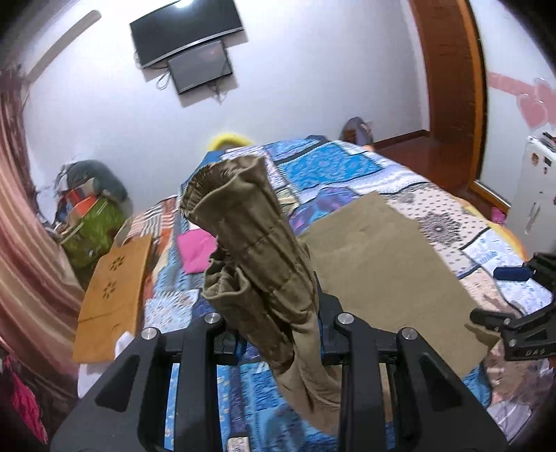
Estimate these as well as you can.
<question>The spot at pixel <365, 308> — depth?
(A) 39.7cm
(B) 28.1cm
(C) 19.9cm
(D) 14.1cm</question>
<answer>C</answer>
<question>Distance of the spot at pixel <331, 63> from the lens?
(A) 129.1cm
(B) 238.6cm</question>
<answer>A</answer>
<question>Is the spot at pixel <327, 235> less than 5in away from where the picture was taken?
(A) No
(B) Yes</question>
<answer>A</answer>
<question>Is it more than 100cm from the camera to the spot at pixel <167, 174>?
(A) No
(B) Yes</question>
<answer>B</answer>
